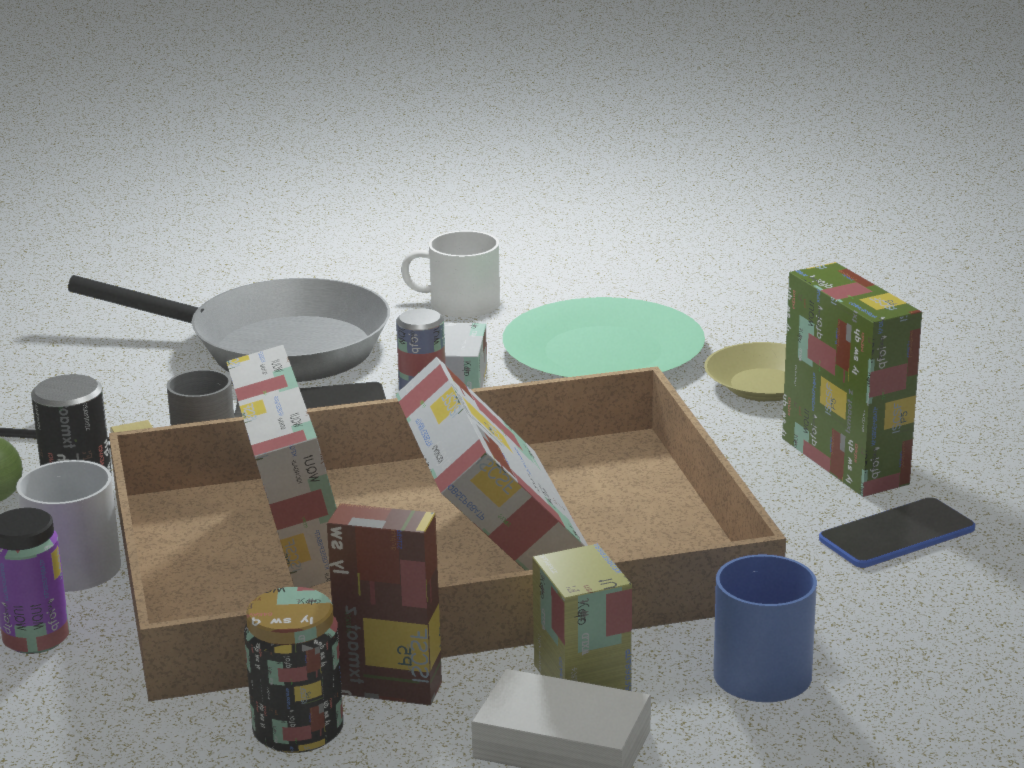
Query: Camera-to-plate seen at x=602, y=336 range? Round it. Tell me briefly.
Result: Approximately 2.6 meters.
Query: Check whether the distance from the camera to the spot at pixel x=272, y=319 is below 2 meters. True or false?
Result: False.
Query: What's the camera depth reading for the spot at pixel x=249, y=396? Round it. Tell me briefly.
Result: The spot at pixel x=249, y=396 sits about 2.1 meters away.
Query: Which is nearer to us in this shot, the spot at pixel x=308, y=350 or the jar seen at x=31, y=582? Tell me briefly.
Result: The jar seen at x=31, y=582.
Query: how far apart the plate seen at x=602, y=336 and the jar seen at x=31, y=582
Round it. Tell me briefly.
Result: Around 0.9 meters, point to point.
Query: Pick the farther one: the box seen at x=560, y=724 or the spot at pixel x=281, y=75. Tell me briefly.
Result: The spot at pixel x=281, y=75 is more distant.
Query: Is it the spot at pixel x=813, y=537 or the spot at pixel x=605, y=601 that's farther from the camera? Tell me briefly.
Result: The spot at pixel x=813, y=537 is farther.
